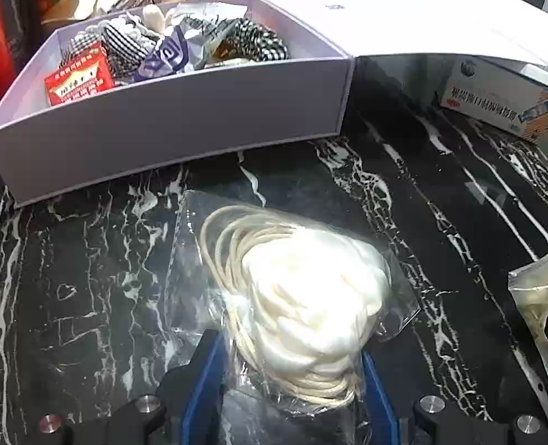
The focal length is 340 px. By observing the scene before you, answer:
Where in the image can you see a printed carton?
(504, 103)

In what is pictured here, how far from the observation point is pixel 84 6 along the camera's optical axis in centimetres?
28.3

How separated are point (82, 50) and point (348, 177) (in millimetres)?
255

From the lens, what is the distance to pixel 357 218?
0.177 m

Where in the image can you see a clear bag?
(303, 303)

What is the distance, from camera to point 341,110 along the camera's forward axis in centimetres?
21.0

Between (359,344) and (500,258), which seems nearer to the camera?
(359,344)

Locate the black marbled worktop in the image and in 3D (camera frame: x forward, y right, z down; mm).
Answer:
(77,263), at (150, -99, 19)

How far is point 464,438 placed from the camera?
0.056 metres

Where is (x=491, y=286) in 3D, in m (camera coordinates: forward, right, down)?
(0.151, 0.115, 0.032)

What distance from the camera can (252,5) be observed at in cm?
32.1

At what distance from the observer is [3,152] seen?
144 mm

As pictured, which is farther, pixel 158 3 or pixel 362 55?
pixel 158 3

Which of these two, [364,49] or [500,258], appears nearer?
[500,258]

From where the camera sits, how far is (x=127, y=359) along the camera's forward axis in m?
0.121

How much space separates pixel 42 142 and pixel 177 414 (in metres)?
0.161

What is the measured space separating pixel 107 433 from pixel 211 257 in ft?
0.323

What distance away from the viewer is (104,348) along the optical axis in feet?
0.404

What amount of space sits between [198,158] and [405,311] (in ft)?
0.479

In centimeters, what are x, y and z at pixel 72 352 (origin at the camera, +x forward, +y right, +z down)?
(12.0, -8.8, 5.4)

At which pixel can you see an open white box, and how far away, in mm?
[176, 131], 183 mm
